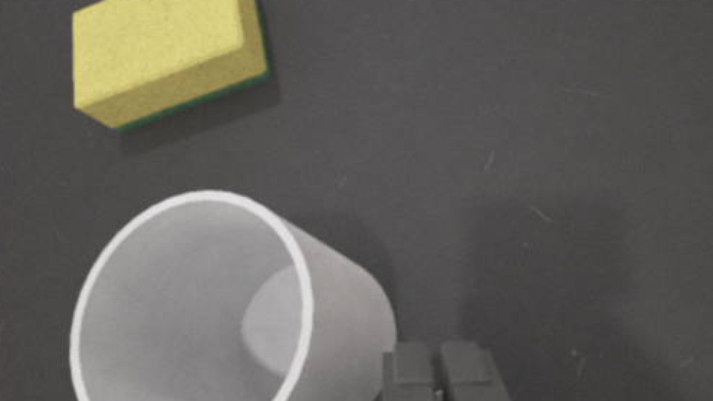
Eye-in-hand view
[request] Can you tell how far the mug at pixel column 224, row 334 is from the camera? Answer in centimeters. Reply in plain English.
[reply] The camera depth at the mug at pixel column 224, row 334 is 25.8 cm.
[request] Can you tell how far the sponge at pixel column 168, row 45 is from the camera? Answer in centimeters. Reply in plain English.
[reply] Looking through the camera, the sponge at pixel column 168, row 45 is about 30.3 cm away.
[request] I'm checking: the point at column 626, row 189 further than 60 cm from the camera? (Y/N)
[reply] N.
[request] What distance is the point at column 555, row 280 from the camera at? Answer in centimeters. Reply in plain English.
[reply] The point at column 555, row 280 has a depth from the camera of 23.6 cm.
